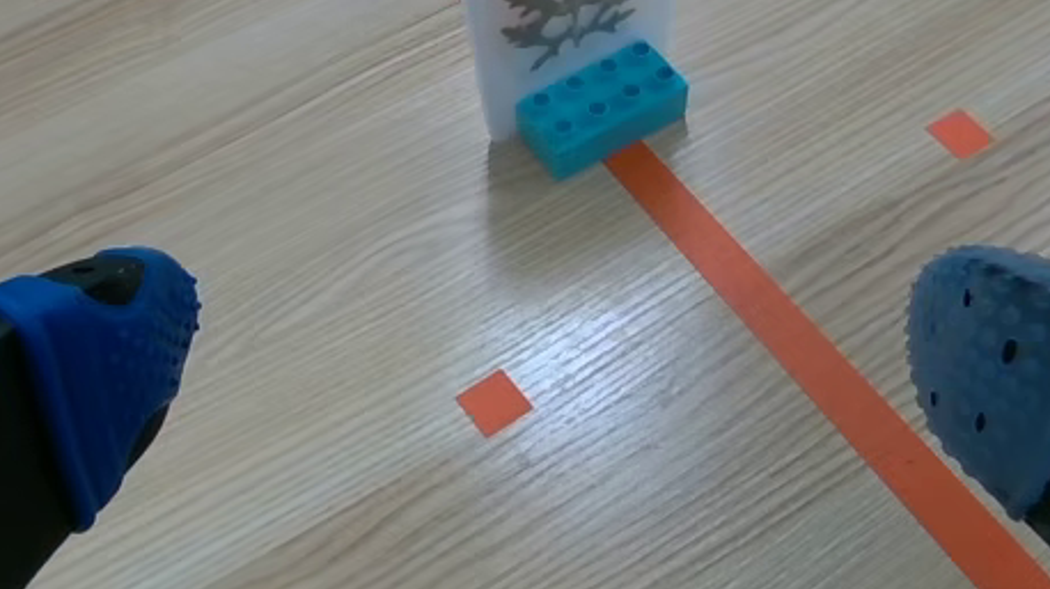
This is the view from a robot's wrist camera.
How far off is the turquoise studded plastic brick at (620, 99) from whoever took this picture? Measure in cm. Answer in a sentence.
I'd estimate 36.4 cm.

Test: the turquoise studded plastic brick at (620, 99) width greater than 4.7 cm?
No.

What's the biggest dimension of the turquoise studded plastic brick at (620, 99)? Measure in cm. Answer in a sentence.
I'd guess 6.7 cm.

